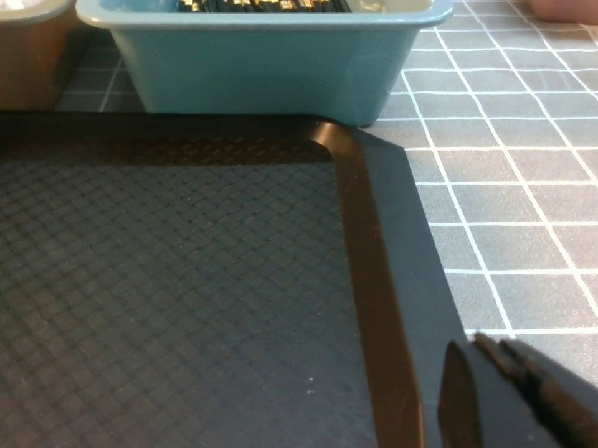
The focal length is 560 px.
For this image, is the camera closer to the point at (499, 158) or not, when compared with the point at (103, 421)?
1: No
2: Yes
1: No

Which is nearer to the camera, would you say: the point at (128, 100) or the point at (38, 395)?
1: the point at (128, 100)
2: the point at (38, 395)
2: the point at (38, 395)

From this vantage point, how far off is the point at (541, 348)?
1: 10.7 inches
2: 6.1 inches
1: 10.7 inches

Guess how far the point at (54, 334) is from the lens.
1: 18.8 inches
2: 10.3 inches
2: 10.3 inches

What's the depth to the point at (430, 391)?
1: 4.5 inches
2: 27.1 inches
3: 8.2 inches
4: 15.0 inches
3: 8.2 inches

